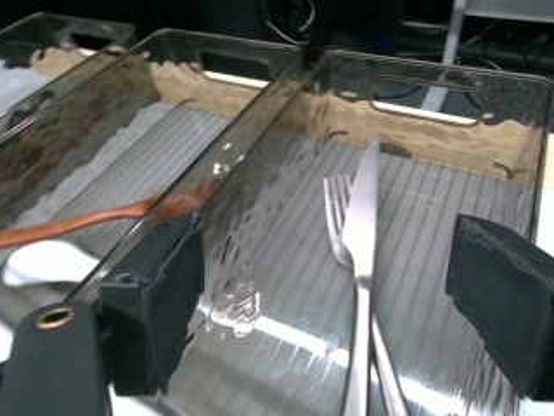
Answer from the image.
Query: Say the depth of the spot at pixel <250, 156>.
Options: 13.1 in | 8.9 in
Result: 8.9 in
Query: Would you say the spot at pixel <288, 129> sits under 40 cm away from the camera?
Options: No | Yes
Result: Yes
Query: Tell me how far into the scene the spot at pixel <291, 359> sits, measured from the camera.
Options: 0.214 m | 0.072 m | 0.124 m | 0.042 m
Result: 0.214 m
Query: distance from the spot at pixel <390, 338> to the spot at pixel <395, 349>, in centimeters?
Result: 0.6 cm.
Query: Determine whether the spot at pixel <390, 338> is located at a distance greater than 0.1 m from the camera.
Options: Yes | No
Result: Yes
